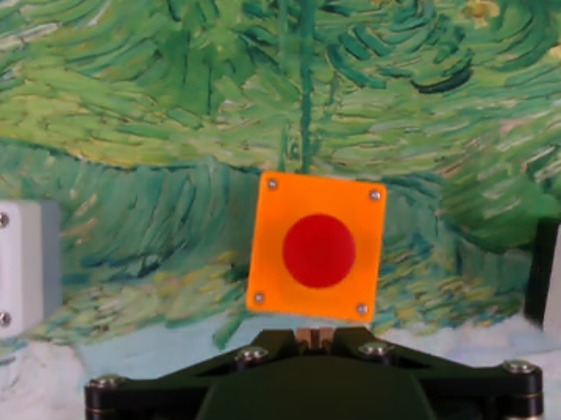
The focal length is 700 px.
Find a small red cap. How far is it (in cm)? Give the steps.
Position in the image: (318, 238)
Endpoints: (319, 214), (319, 288)
Size in the image = 288 - 214 = 74 px
True size: about 3.9 cm
Depth = focal length * true size / size in the image = 700 * 3.9 / 74 = 36.9 cm
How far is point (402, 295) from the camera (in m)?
0.464
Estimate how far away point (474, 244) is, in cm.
46.7
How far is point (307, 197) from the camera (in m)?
0.399
